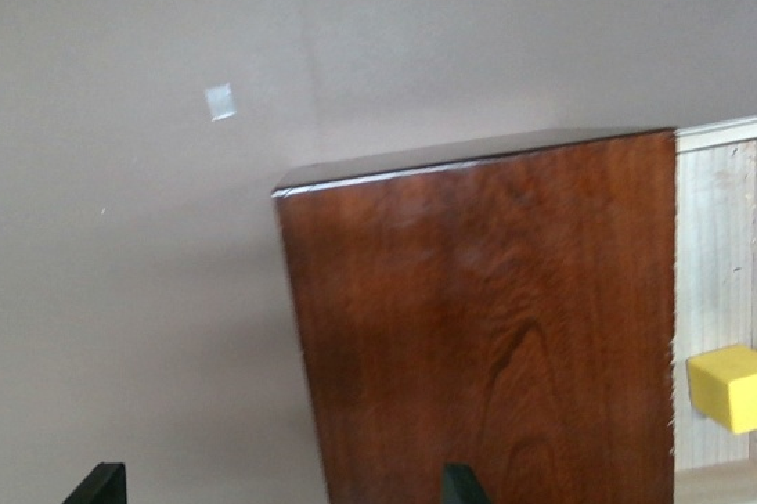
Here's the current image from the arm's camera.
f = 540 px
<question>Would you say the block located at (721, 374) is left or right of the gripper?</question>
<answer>right</answer>
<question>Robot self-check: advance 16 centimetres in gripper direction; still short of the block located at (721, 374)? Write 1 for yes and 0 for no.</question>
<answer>1</answer>
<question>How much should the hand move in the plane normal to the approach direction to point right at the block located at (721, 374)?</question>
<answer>right: 34.0 centimetres, then down: 4.4 centimetres</answer>
